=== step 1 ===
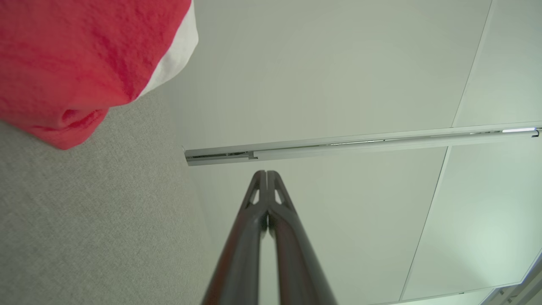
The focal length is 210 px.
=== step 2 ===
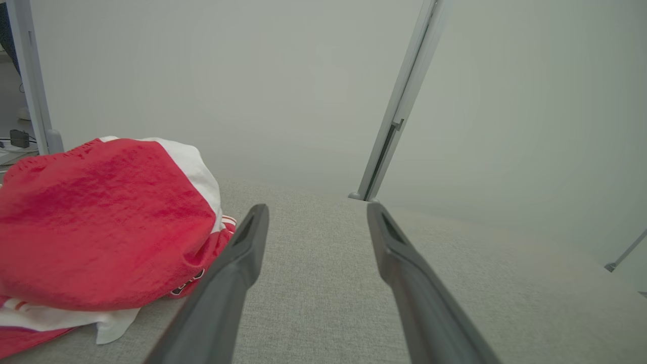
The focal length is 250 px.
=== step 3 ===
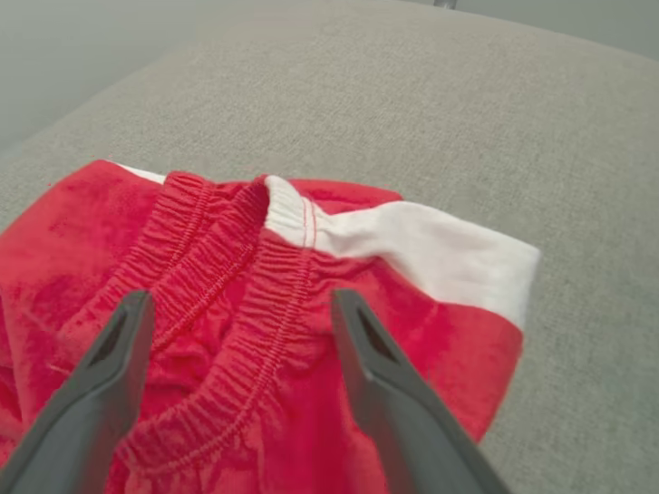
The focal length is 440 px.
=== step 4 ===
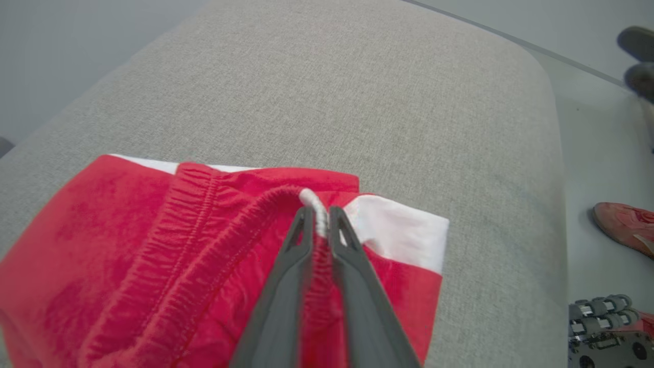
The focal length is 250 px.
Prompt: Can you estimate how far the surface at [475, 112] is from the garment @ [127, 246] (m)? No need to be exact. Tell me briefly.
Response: Close to 0.30 m.

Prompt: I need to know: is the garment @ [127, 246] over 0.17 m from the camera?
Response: No.

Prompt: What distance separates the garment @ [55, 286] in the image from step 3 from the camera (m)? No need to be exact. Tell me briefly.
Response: It's about 0.13 m away.

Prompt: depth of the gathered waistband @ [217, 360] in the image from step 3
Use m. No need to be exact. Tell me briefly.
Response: I'd estimate 0.12 m.

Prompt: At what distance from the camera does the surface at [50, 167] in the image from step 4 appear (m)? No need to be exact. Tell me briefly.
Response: About 0.19 m from the camera.

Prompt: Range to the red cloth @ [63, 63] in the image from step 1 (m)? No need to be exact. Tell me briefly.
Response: The camera is 0.10 m from the red cloth @ [63, 63] in the image from step 1.

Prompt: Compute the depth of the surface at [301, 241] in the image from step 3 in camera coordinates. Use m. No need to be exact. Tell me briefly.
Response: I'd say 0.13 m.

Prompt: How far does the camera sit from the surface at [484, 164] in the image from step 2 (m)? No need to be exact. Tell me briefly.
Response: Roughly 0.77 m from the viewpoint.

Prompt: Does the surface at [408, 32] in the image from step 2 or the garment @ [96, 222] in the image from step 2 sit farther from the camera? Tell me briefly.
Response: The surface at [408, 32] in the image from step 2, I'd say.

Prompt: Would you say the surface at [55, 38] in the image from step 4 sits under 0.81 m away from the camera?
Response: Yes.

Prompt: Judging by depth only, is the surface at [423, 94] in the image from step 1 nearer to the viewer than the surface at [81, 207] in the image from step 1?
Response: No.

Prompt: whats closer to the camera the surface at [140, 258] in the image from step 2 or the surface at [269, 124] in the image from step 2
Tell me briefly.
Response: Closer: the surface at [140, 258] in the image from step 2

